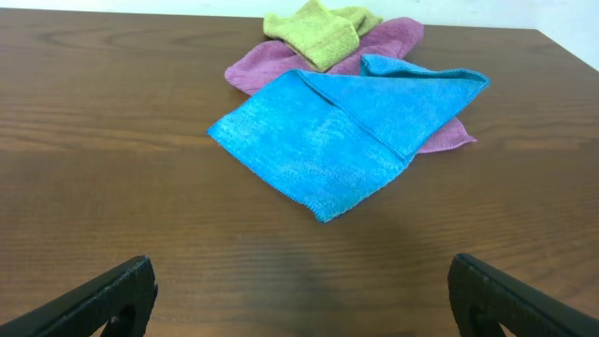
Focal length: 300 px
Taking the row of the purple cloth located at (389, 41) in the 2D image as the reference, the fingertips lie below it.
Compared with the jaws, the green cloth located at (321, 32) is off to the right.
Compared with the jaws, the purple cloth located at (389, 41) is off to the right.
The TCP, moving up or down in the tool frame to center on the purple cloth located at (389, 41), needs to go 55 mm up.
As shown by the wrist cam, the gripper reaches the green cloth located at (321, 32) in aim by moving up.
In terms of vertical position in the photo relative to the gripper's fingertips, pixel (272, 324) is further down.
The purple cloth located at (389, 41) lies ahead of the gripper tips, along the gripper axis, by 402 mm.
